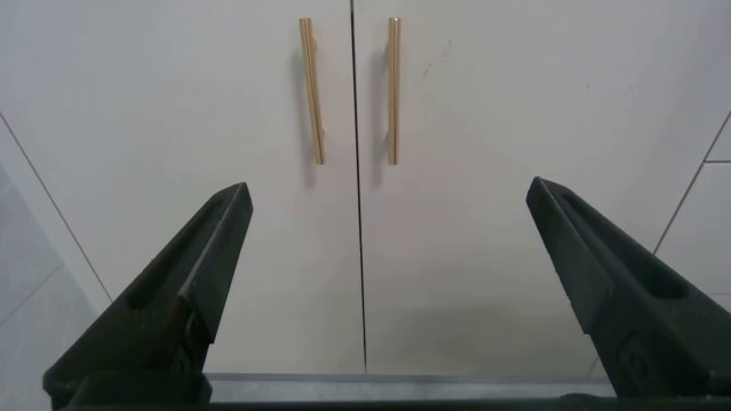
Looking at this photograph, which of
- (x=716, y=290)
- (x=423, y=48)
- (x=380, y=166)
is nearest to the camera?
(x=423, y=48)

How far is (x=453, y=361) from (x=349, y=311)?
233 mm

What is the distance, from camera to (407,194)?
1.522ft

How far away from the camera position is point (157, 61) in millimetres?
377

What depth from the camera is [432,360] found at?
2.214 feet

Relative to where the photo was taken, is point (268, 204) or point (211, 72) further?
point (268, 204)

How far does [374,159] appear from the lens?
1.434 feet

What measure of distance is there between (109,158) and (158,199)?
7.3cm

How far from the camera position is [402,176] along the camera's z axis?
450mm

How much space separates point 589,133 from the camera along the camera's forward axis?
1.355 ft

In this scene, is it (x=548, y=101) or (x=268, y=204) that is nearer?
(x=548, y=101)

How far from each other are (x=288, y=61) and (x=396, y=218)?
229 mm

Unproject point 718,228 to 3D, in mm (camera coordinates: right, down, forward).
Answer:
(471, 30, 488)

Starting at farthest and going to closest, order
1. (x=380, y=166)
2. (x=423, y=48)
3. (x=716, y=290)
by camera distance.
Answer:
(x=716, y=290), (x=380, y=166), (x=423, y=48)

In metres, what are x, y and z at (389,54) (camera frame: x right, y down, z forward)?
(0.022, -0.141, 0.347)

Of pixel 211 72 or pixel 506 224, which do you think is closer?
pixel 211 72

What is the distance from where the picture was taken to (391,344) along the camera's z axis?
649 millimetres

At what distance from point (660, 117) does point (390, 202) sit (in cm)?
31.3

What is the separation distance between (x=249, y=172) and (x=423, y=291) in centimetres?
30.8

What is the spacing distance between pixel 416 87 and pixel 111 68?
31.8 cm

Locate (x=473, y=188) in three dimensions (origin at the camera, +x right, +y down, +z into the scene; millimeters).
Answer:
(132, -21, 458)

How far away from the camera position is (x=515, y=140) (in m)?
0.42

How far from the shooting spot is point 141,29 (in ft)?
1.18
